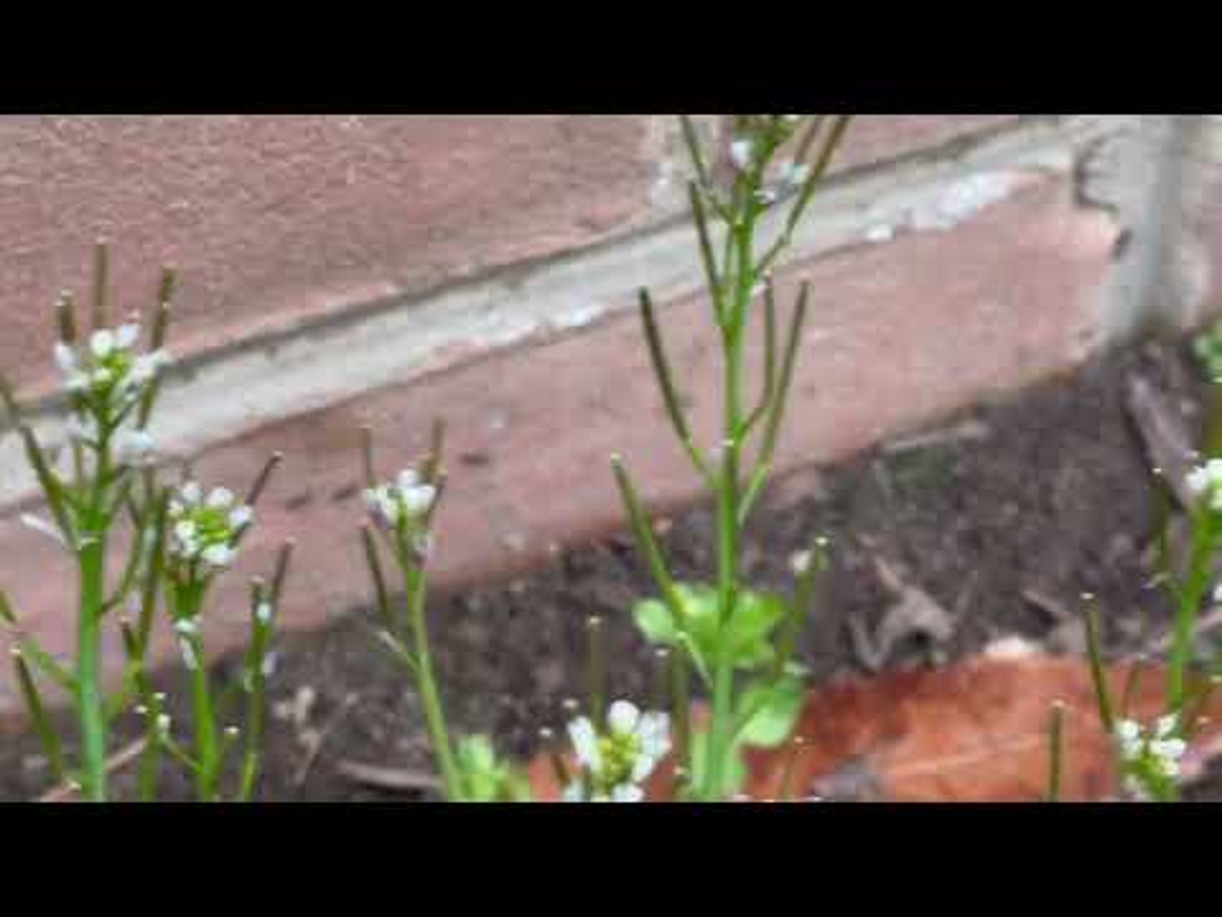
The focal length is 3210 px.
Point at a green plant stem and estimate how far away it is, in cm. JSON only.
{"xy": [731, 515], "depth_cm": 37.9}
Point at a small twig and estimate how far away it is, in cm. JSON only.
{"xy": [110, 770], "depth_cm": 44.7}
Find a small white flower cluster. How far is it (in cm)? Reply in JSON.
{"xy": [110, 365], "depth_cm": 35.0}
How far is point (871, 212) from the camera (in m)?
0.477
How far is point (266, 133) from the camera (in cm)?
41.7
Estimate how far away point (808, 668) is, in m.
0.476
